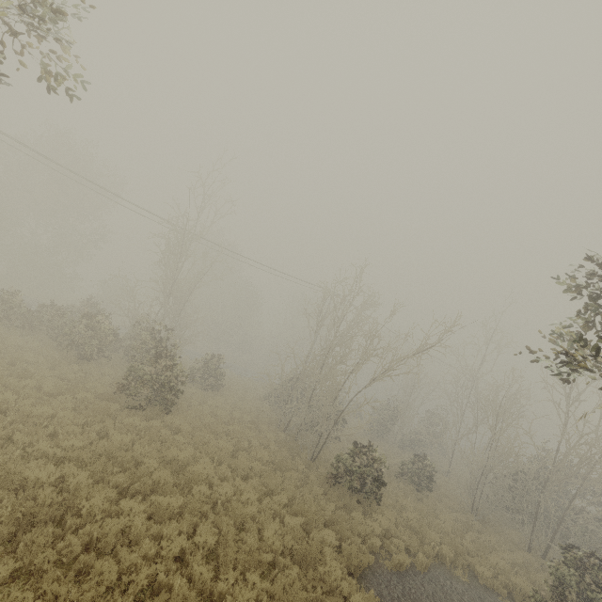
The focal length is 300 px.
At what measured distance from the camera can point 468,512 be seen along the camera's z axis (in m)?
17.5

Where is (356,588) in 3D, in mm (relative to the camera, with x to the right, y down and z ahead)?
(1380, 7209, 7551)

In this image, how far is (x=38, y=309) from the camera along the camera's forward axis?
2073 cm

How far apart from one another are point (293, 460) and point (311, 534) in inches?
254

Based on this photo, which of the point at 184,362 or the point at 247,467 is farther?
the point at 184,362

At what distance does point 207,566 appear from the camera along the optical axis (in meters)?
6.68

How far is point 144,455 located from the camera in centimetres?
984

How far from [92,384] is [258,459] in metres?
8.24

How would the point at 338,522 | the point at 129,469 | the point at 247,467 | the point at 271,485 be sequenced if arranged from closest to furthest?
the point at 129,469
the point at 338,522
the point at 271,485
the point at 247,467

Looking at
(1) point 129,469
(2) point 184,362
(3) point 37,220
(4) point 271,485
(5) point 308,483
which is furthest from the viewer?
(3) point 37,220

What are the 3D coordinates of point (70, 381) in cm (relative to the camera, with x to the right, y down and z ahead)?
(-1089, 379, 1420)

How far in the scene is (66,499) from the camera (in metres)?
7.25

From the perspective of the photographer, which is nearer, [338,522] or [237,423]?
[338,522]

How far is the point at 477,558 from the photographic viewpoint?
11945 mm

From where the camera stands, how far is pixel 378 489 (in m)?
12.9

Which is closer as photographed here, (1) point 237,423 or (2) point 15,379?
(2) point 15,379

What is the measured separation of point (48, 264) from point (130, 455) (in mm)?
34895

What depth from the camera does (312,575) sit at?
310 inches

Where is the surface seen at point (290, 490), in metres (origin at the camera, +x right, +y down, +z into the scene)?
(-0.40, 7.03, 11.16)

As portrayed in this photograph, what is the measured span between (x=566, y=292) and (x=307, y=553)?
357 inches
